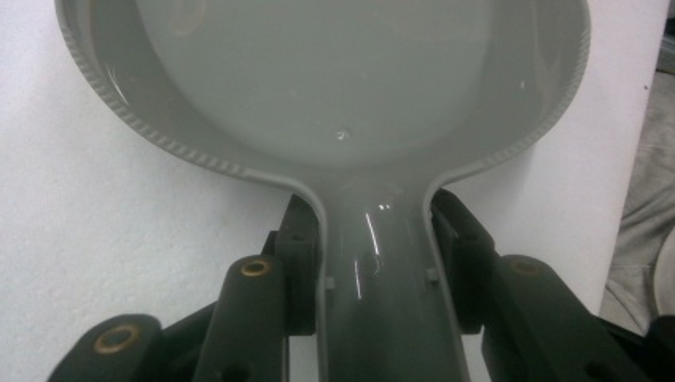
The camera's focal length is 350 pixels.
1. Between pixel <78, 199> and pixel <648, 40>, which is further from where the shot was taken?
I think pixel <648, 40>.
2. how far is pixel <78, 199> from pixel <61, 309> in real life
Report lengths in mm. Roughly is fine.
My estimate is 36 mm.
3. Find the depth of pixel <204, 298>. Report lengths in mm. Roughly is fine.
Estimated at 113 mm.
4. depth from camera for pixel <24, 27>
Report lengths in mm. Roughly is fine.
135 mm or so.
5. Which of these is closer to the viewer: pixel <40, 93> or pixel <61, 309>?
Pixel <61, 309> is closer.
6. Camera distance of pixel <158, 222>? Report lengths in mm. Roughly is fine.
It's about 118 mm away.
7. In the actual world, pixel <204, 298> is how far from pixel <24, 27>? Report lengths in mm. Roughly is fine.
I'd say 129 mm.
